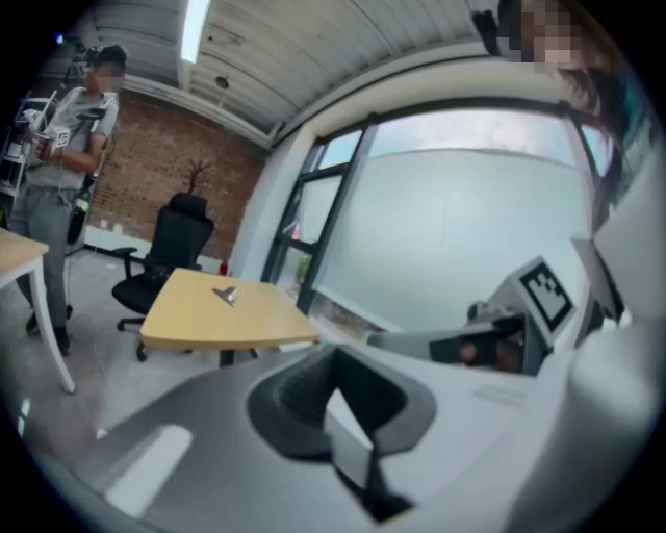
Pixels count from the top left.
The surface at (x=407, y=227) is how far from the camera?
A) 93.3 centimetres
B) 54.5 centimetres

A)

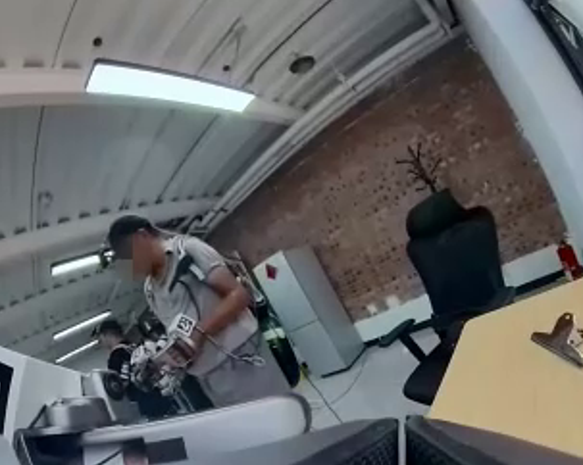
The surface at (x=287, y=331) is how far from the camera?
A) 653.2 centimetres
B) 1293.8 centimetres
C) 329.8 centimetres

C)

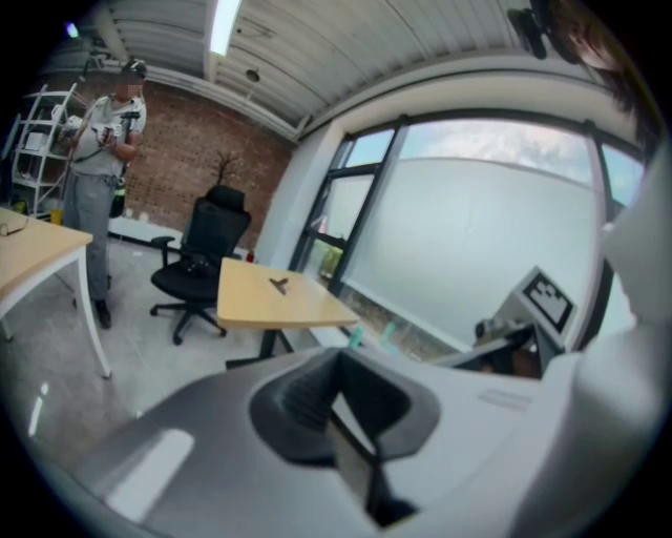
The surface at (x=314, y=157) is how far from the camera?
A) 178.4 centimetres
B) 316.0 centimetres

A)

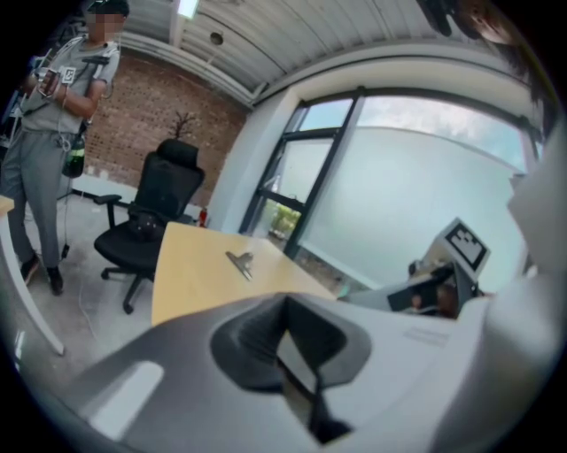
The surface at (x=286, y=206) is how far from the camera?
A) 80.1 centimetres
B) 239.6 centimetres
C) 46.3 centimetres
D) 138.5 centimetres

D)

